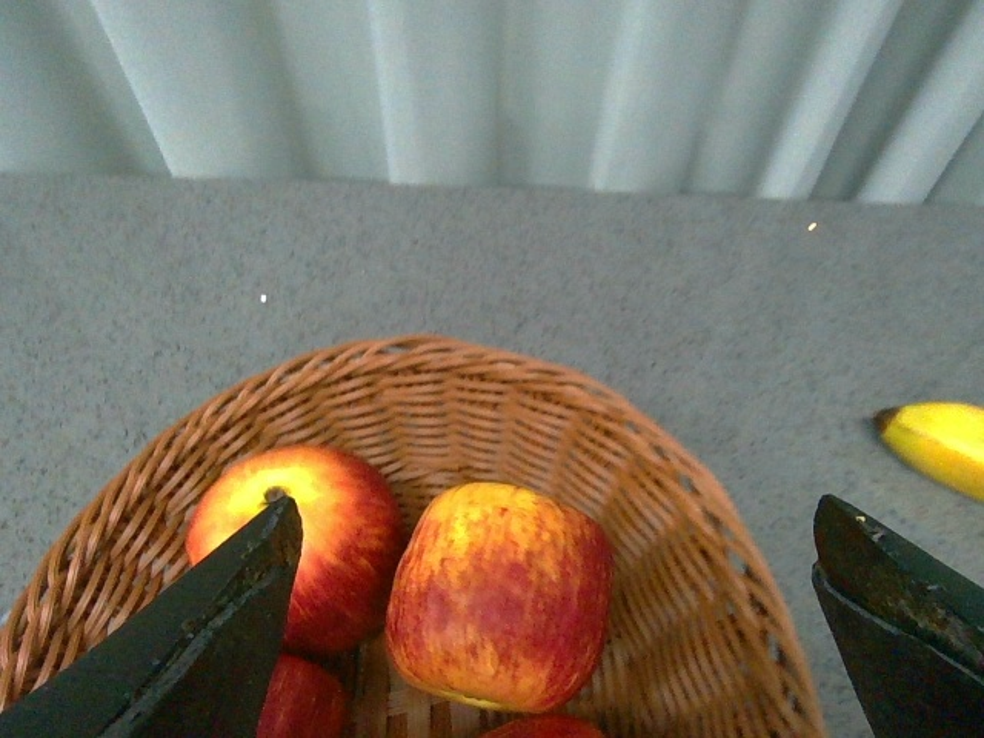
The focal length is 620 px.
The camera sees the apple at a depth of 17.5 cm.
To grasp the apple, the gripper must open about 6.7 cm.
